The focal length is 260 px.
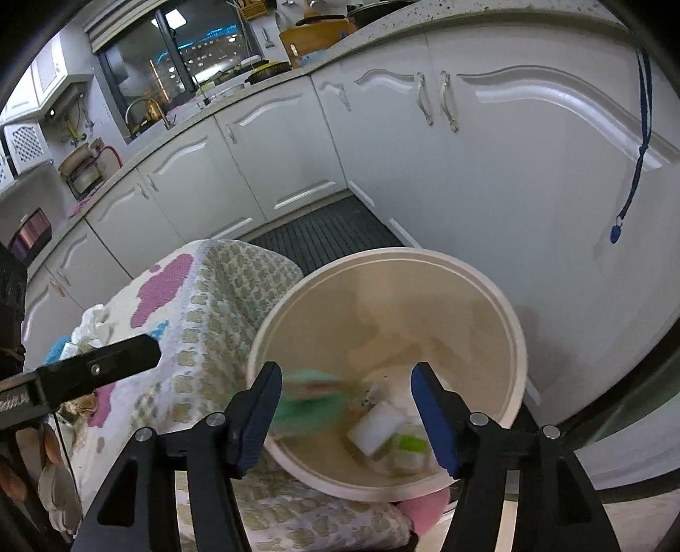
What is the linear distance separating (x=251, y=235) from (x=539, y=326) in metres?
1.333

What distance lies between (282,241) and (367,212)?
0.433 m

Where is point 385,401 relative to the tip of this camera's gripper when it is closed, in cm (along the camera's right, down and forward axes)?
(6.6, 11.8, 25.7)

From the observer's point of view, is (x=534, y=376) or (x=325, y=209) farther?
(x=325, y=209)

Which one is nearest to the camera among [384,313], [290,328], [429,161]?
[290,328]

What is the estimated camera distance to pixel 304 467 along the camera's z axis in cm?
17.5

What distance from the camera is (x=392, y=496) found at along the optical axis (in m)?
0.142

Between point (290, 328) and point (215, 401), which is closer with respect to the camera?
point (215, 401)

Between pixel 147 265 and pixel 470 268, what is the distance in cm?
158.7

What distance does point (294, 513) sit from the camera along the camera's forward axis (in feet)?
0.481

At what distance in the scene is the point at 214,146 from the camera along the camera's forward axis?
3.078 feet

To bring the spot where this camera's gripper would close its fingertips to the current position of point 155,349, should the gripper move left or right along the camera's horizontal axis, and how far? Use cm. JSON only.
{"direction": "left", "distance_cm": 9.9}

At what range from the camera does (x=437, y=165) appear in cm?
44.3

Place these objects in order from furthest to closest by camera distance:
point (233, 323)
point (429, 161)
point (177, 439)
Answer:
1. point (429, 161)
2. point (233, 323)
3. point (177, 439)

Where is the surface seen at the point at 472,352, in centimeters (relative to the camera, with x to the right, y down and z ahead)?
(16.3, 6.3, 29.8)

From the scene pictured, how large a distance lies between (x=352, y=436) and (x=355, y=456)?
34 millimetres

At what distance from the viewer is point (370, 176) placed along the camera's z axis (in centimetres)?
87.9

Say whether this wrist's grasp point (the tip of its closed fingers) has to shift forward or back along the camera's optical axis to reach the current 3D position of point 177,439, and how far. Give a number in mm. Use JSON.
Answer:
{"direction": "back", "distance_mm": 65}

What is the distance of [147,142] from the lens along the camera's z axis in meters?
1.102

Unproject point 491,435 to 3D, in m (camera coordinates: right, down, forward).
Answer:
(0.046, 0.041, 0.064)

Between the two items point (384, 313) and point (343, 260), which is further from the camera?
point (384, 313)

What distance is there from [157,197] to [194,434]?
1.383 m

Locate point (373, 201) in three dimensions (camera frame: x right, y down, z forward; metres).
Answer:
(0.126, -0.410, 1.006)

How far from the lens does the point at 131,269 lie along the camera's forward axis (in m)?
1.170

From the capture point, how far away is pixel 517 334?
0.621 ft

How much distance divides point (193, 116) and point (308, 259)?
0.864 meters

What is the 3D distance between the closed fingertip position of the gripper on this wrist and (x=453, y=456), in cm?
7.4
